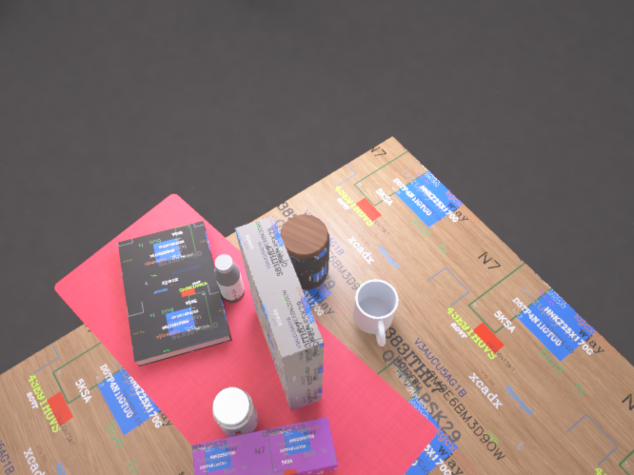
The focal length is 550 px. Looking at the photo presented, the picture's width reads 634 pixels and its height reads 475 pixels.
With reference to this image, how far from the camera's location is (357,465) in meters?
0.888

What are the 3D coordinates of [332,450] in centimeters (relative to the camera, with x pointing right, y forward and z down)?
(2.4, 82.6, 32.1)

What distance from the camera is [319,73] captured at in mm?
2539

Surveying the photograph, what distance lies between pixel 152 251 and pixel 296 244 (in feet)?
1.005

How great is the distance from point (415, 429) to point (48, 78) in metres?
2.394

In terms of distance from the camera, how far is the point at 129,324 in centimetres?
97.6

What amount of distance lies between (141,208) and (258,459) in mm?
1550

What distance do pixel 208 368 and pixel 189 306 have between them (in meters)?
0.117

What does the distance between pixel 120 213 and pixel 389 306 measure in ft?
4.863

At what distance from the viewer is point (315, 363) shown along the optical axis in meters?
0.742

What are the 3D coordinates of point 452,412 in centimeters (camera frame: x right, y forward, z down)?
(22.8, 93.0, 29.5)

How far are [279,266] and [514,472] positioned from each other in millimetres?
520

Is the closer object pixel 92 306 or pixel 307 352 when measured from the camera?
pixel 307 352

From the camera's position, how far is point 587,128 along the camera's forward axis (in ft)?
7.788

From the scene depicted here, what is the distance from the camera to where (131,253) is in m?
1.047

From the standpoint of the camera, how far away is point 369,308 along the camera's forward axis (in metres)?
1.018

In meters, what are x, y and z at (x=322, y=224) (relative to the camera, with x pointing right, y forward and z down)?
(0.009, 0.950, -0.023)

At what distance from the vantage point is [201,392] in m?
0.944

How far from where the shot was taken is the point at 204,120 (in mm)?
2400
